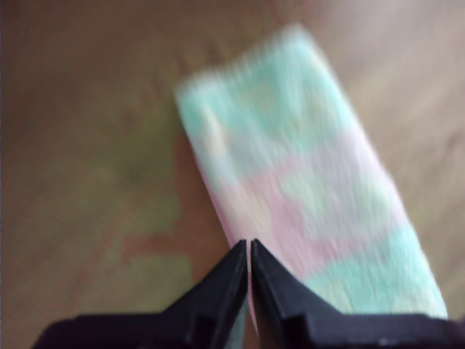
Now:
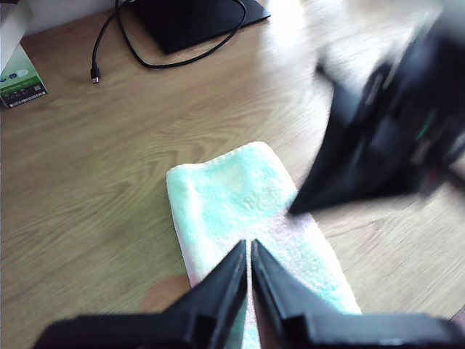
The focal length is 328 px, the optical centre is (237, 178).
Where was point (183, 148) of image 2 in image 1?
[195, 60]
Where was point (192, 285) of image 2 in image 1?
[224, 239]
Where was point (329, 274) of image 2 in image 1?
[389, 219]
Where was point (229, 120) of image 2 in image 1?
[253, 9]
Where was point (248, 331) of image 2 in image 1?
hidden
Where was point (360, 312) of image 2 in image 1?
[425, 263]
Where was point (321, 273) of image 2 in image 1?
[379, 218]
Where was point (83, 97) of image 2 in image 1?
out of view
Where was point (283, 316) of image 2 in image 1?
on the gripper
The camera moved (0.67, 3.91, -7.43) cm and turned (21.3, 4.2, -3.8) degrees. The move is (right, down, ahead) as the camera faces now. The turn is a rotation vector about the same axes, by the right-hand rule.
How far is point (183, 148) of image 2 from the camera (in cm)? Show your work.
Same point in image 1: (195, 60)
Lens distortion: small
Without the rotation = (195, 60) rotated by (-21.3, -4.2, 3.8) degrees = (177, 183)
Disparity in y = 183 - 148 = 35 px
Pixels from centre = 183 - 178 = 5 px
Depth = (focal length × move down - pixels from centre × move ahead) / disparity = (328 × 3.91 - 5 × (-7.43)) / 35 = (1282.48 - (-37.15)) / 35 = 1319.63 / 35 = 37.7 cm
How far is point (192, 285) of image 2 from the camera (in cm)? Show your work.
Same point in image 1: (224, 239)
Lens distortion: small
Without the rotation = (224, 239) rotated by (-21.3, -4.2, 3.8) degrees = (186, 380)
Disparity in y = 380 - 285 = 95 px
Pixels from centre = 380 - 178 = 202 px
Depth = (focal length × move down - pixels from centre × move ahead) / disparity = (328 × 3.91 - 202 × (-7.43)) / 95 = (1282.48 - (-1500.86)) / 95 = 2783.34 / 95 = 29.3 cm
